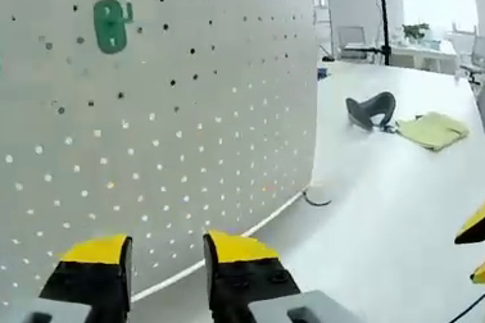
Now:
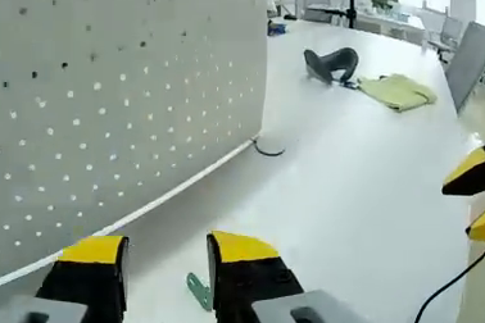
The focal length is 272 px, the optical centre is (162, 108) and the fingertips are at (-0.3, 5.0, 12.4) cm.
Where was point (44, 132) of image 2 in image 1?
[104, 186]
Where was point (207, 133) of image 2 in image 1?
[254, 184]
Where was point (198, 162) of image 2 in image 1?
[245, 210]
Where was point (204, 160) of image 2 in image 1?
[251, 209]
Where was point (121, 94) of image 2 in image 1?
[177, 150]
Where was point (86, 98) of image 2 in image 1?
[145, 154]
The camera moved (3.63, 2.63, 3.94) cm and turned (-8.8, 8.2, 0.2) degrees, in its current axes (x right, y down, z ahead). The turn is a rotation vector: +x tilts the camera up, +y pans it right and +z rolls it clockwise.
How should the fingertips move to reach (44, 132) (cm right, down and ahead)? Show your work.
Same point in image 1: (104, 186)
Lens distortion: too large to triangulate
Depth ≈ 21.3 cm
Right of the camera ≈ -10.0 cm
Down from the camera ≈ 2.0 cm
From the fingertips = (right, down, depth) − fingertips = (-10.0, 2.0, 21.3) − (-0.3, 5.0, 12.4) = (-9.7, -3.0, 8.9) cm
Between the fingers? no
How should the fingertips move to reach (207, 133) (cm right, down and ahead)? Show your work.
Same point in image 1: (254, 184)
Lens distortion: too large to triangulate
Depth ≈ 35.1 cm
Right of the camera = (x − centre x) × depth ÷ focal length = (207 − 162) × 35.1 ÷ 272 = 5.8 cm
Down from the camera = (y − centre y) × depth ÷ focal length = (133 − 108) × 35.1 ÷ 272 = 3.2 cm
From the fingertips = (right, down, depth) − fingertips = (5.8, 3.2, 35.1) − (-0.3, 5.0, 12.4) = (6.1, -1.8, 22.7) cm
Between the fingers? no
